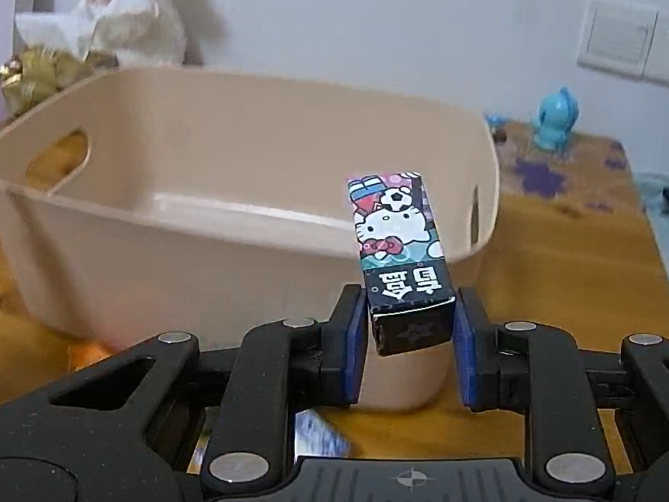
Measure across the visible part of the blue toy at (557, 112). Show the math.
Actual size ≈ 7.5 cm
Opposite edges: (543, 149), (567, 89)
Size in the image = sqrt((567 - 543)^2 + (149 - 89)^2) = 65 px
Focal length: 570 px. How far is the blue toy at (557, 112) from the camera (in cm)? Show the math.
Distance = focal length * actual size / size in the image = 570 * 7.5 / 65 = 65.8 cm
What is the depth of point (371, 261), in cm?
14.3
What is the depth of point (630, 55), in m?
0.668
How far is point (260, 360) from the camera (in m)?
0.083
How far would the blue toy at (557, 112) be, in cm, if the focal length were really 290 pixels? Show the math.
Distance = focal length * actual size / size in the image = 290 * 7.5 / 65 = 33.5 cm
